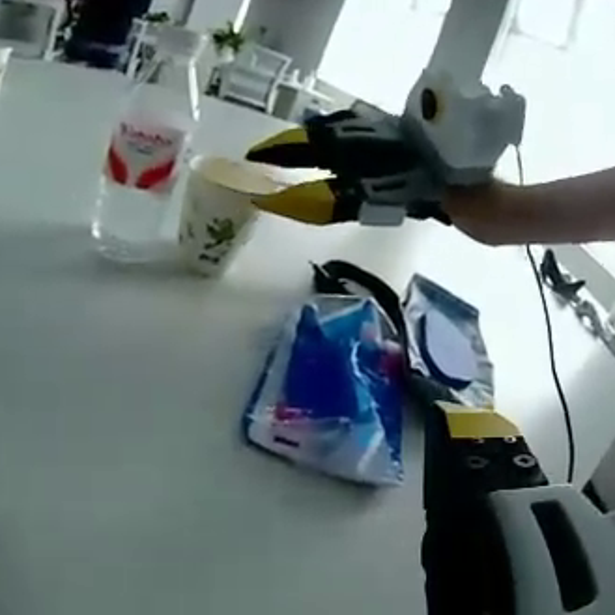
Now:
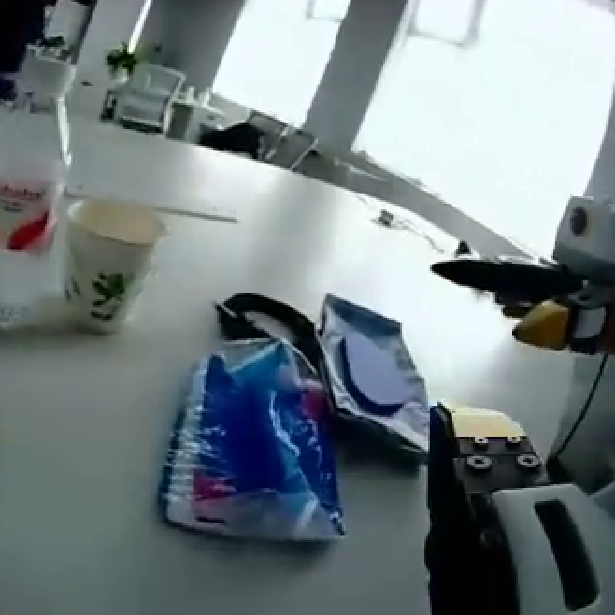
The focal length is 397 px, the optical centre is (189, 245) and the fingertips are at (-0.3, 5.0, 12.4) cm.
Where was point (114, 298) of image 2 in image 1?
[224, 242]
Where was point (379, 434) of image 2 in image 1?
[445, 399]
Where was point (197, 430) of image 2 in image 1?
[285, 367]
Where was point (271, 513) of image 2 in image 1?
[341, 444]
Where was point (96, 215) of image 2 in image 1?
[214, 168]
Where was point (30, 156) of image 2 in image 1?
[159, 109]
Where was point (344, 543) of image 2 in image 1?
[402, 487]
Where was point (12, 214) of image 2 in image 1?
[143, 155]
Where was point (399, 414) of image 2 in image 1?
[465, 390]
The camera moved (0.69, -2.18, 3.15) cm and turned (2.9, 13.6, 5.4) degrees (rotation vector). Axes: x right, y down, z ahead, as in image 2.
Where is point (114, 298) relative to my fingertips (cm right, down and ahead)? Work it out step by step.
In image 1: (224, 242)
Lens distortion: small
Corrected for the turn = (224, 242) rotated by (-2.9, -13.6, -5.4) degrees = (130, 263)
Shift in y = 263 − 298 = -35 px
Pixels from centre = 263 − 245 = 18 px
Depth = (focal length × move down − pixels from centre × move ahead) / shift = (397 × (-2.18) − 18 × 3.15) / (-35) = (-865.46 − 56.7) / (-35) = -922.16 / (-35) = 26.3 cm
Right of the camera = (x − centre x) × depth / focal length = (114 − 189) × 26.3 / 397 = -5.0 cm
Down from the camera = (y − centre y) × depth / focal length = (298 − 245) × 26.3 / 397 = 3.5 cm
Offset = (right, down, depth) − fingertips = (-5.0, 3.5, 26.3) − (-0.3, 5.0, 12.4) = (-4.7, -1.5, 13.9) cm
Between the fingers? no
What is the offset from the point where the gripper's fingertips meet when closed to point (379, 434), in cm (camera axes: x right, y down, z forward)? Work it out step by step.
In image 1: (445, 399)
Lens distortion: too large to triangulate
Depth by eye ≈ 23.5 cm
Right of the camera ≈ 13.4 cm
Down from the camera ≈ 13.3 cm
Offset = (right, down, depth) − fingertips = (13.4, 13.3, 23.5) − (-0.3, 5.0, 12.4) = (13.7, 8.3, 11.1) cm
Between the fingers? no
